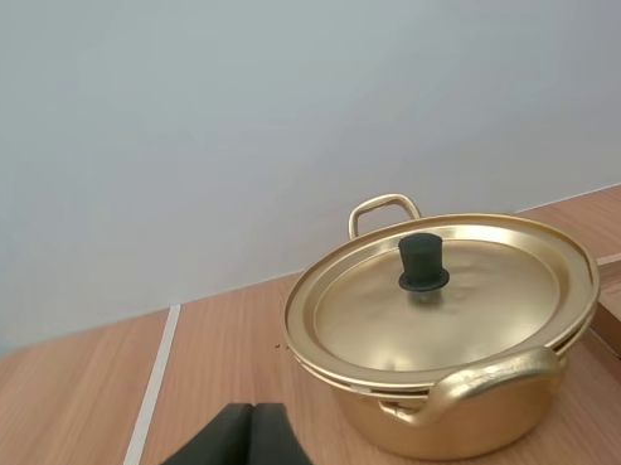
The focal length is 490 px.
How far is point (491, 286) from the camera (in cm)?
25.6
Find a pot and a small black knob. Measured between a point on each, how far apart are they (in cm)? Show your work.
Pot: at (455, 405), depth ≈ 19.1 cm
Small black knob: at (422, 262), depth ≈ 25.9 cm
Gap across the image ≈ 6.1 cm
Depth gap = 25.9 − 19.1 = 6.8 cm
Straight-line distance = √(gap across the image² + depth gap²) = √(6.1² + 6.8²) = 9.1 cm
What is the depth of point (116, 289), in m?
0.49
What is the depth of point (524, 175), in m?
0.46
